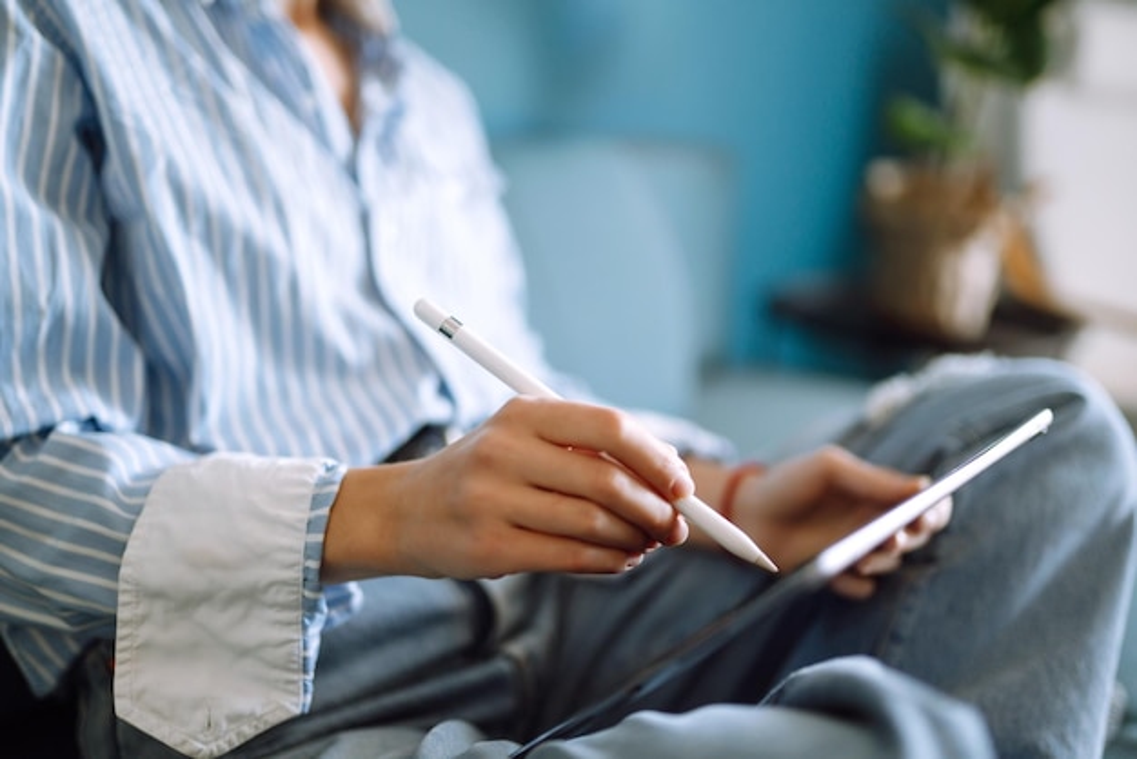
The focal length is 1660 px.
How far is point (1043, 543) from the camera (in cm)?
72.8
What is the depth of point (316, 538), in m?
0.653
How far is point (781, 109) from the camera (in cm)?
165.2
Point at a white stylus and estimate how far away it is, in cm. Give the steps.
Position in the image: (542, 389)
Endpoints: (418, 302), (774, 571)
Size in pixels = √((774 - 418)² + (571 - 302)²) = 446 px
Actual size ≈ 17.0 cm
Distance = focal length × actual size / size in pixels = 1660 × 17.0 / 446 = 63.3 cm
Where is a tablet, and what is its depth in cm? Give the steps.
Position in the image: (790, 587)
Endpoints: (511, 754), (1052, 416)
Size in pixels = √((1052 - 511)² + (754 - 416)²) = 638 px
Actual size ≈ 22.0 cm
Distance = focal length × actual size / size in pixels = 1660 × 22.0 / 638 = 57.2 cm
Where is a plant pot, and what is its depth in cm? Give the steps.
Position in the image: (934, 247)
Endpoints: (918, 164), (954, 342)
Size in pixels = √((954 - 918)² + (342 - 164)²) = 182 px
Actual size ≈ 16.3 cm
Distance = focal length × actual size / size in pixels = 1660 × 16.3 / 182 = 148.7 cm
